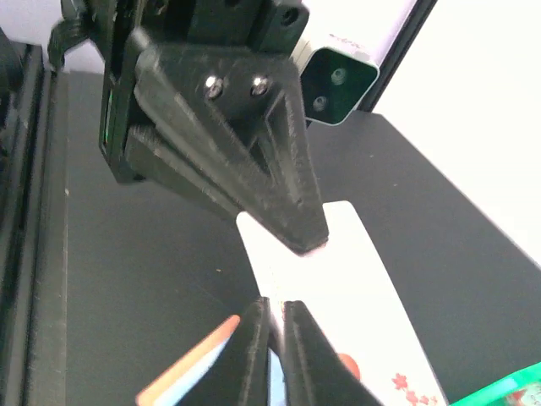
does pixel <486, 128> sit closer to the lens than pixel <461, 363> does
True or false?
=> False.
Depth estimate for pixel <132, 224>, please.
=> ~345 mm.
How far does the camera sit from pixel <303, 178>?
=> ~121 mm.
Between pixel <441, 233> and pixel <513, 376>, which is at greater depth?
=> Pixel <441, 233>.
